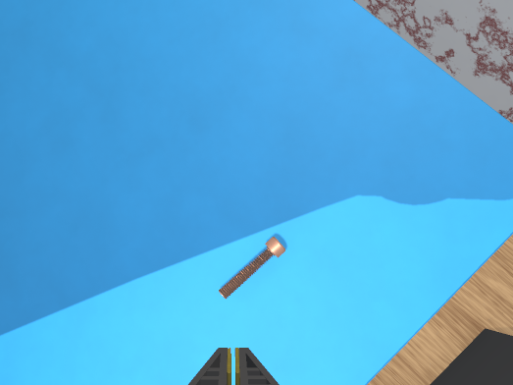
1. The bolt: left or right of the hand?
right
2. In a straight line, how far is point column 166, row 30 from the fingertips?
around 40.4cm
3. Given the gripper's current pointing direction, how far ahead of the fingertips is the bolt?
around 24.8cm
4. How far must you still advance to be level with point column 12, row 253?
around 30.2cm
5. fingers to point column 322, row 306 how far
around 26.3cm
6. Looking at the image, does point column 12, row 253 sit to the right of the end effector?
no
